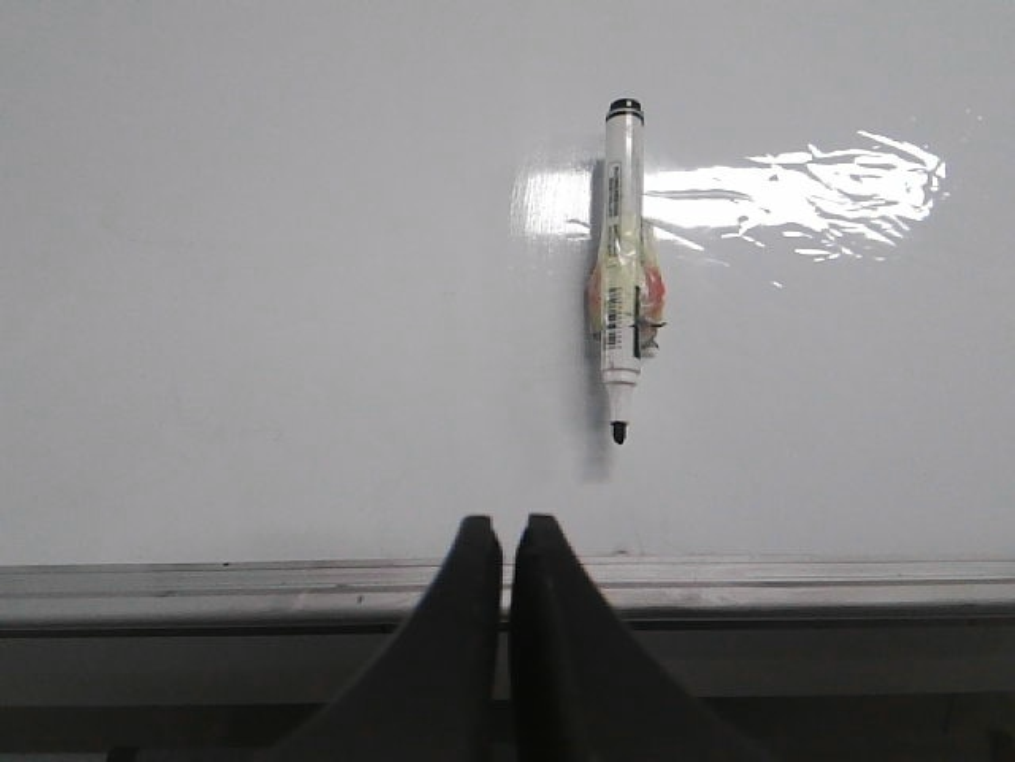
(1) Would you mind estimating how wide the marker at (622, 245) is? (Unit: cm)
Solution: The marker at (622, 245) is roughly 1.7 cm across.
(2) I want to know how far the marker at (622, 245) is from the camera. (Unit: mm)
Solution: The marker at (622, 245) sits 295 mm from the camera.
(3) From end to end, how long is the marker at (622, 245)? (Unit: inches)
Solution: Measured end to end, the marker at (622, 245) is approximately 5.3 in.
